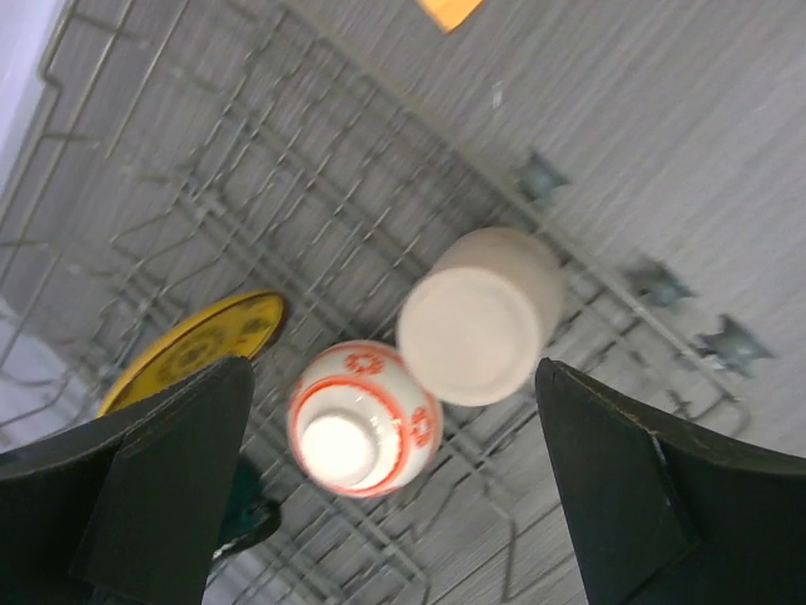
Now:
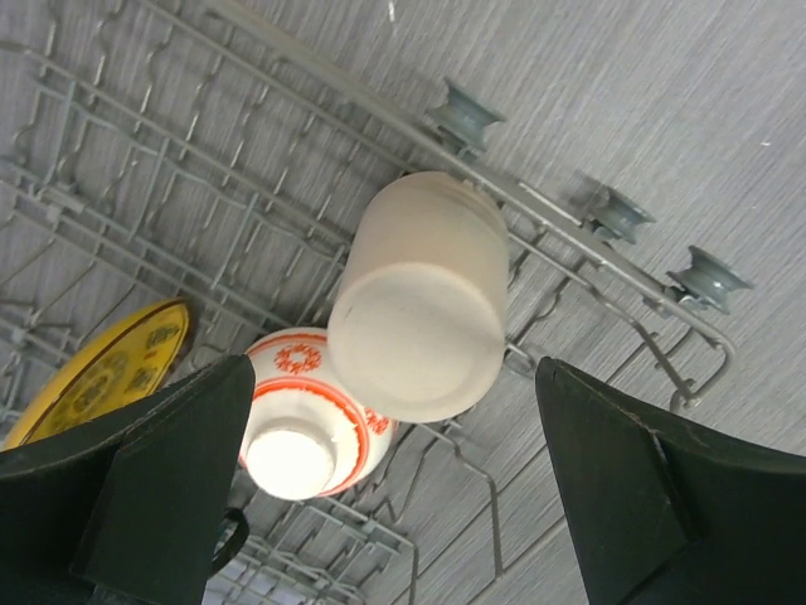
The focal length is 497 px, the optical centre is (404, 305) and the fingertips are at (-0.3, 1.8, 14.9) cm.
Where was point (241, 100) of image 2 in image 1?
[366, 149]
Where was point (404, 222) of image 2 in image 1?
[476, 247]
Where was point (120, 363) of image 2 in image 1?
[220, 337]
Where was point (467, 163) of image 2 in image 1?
[538, 211]
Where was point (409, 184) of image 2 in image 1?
[487, 231]
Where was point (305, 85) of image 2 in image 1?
[419, 144]
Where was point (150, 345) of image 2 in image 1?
[243, 333]
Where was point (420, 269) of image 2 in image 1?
[483, 273]
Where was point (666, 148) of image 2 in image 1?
[718, 240]
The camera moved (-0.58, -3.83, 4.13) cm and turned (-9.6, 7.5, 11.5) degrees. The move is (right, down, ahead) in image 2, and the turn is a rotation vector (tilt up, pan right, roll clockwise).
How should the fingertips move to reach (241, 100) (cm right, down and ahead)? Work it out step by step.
In image 1: (366, 149)
Lens distortion: small
Without the rotation = (366, 149) rotated by (9.6, -7.5, -11.5) degrees = (252, 66)
Shift in y = 66 - 100 = -34 px
Pixels from centre = 66 - 305 = -239 px
Depth = (focal length * move down - pixels from centre * move ahead) / shift = (497 * (-3.83) - (-239) * 4.13) / (-34) = (-1903.51 - (-987.07)) / (-34) = -916.44 / (-34) = 27.0 cm
Right of the camera = (x - centre x) * depth / focal length = (241 - 404) * 27.0 / 497 = -8.9 cm
Down from the camera = (y - centre y) * depth / focal length = (100 - 305) * 27.0 / 497 = -11.1 cm
From the fingertips = (right, down, depth) - fingertips = (-8.9, -11.1, 27.0) - (-0.3, 1.8, 14.9) = (-8.6, -12.9, 12.1) cm
If I closed now, would that point be between the fingertips? no
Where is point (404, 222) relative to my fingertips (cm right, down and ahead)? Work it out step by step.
In image 1: (476, 247)
Lens distortion: small
Without the rotation = (476, 247) rotated by (9.6, -7.5, -11.5) degrees = (390, 154)
Shift in y = 154 - 222 = -68 px
Pixels from centre = 154 - 305 = -151 px
Depth = (focal length * move down - pixels from centre * move ahead) / shift = (497 * (-3.83) - (-151) * 4.13) / (-68) = (-1903.51 - (-623.63)) / (-68) = -1279.88 / (-68) = 18.8 cm
Right of the camera = (x - centre x) * depth / focal length = (404 - 404) * 18.8 / 497 = 0.0 cm
Down from the camera = (y - centre y) * depth / focal length = (222 - 305) * 18.8 / 497 = -3.1 cm
From the fingertips = (right, down, depth) - fingertips = (0.0, -3.1, 18.8) - (-0.3, 1.8, 14.9) = (0.3, -4.9, 3.9) cm
If I closed now, would that point be between the fingertips? no
